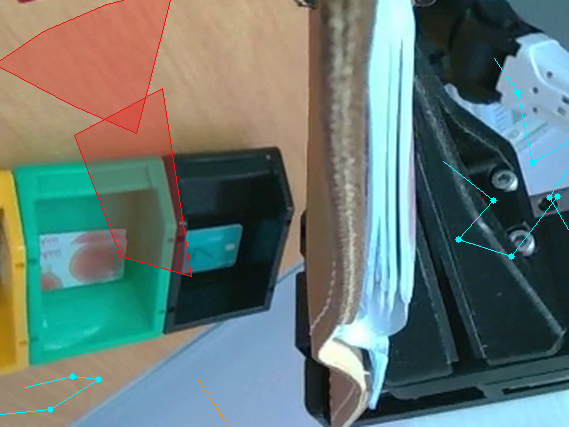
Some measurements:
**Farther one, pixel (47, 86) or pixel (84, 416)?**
pixel (84, 416)

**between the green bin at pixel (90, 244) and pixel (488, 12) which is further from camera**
green bin at pixel (90, 244)

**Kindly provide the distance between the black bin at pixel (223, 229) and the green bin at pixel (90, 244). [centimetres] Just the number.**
13.3

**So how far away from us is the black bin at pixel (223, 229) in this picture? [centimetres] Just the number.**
69.3

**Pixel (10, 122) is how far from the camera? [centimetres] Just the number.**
53.8

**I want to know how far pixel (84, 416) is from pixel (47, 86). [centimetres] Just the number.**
44.1

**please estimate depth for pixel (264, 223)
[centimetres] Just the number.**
67.1

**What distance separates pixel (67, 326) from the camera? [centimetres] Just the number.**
63.1

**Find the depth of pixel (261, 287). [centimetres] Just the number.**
69.6

